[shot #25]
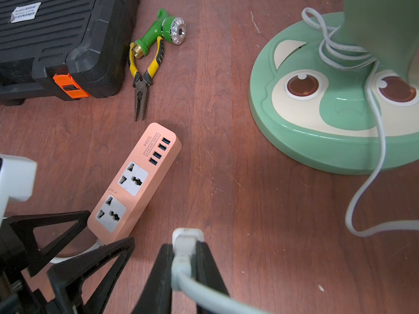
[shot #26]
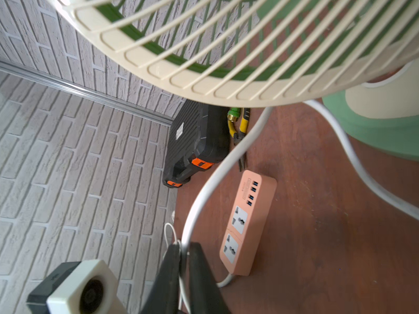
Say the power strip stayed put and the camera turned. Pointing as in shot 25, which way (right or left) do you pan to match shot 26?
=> left
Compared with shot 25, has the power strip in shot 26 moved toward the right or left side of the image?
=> right
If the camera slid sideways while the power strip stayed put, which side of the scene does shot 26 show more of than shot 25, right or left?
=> left
